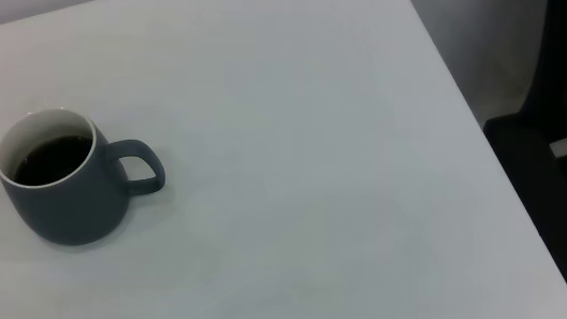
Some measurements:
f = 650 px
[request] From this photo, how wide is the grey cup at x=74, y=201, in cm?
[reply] 11.4 cm, roughly.
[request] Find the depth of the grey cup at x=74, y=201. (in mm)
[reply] 515 mm or so.
